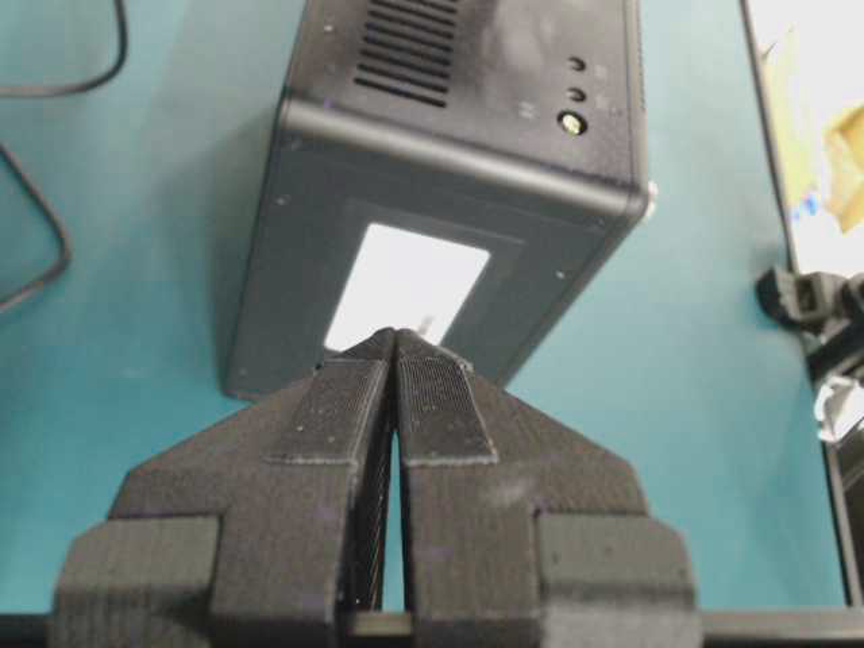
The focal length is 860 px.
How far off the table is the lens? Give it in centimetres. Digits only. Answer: 37.9
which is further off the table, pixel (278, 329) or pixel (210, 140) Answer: pixel (278, 329)
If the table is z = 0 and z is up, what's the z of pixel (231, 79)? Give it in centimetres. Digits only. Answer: 0.0
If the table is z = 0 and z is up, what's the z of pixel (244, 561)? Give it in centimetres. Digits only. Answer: 31.1
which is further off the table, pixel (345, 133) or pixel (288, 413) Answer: pixel (288, 413)
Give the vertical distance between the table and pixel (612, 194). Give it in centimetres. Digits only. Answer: 19.3
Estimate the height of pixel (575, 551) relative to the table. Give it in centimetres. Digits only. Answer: 31.9
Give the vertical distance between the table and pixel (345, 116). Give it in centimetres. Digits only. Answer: 19.4
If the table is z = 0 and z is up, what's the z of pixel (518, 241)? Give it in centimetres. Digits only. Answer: 16.6
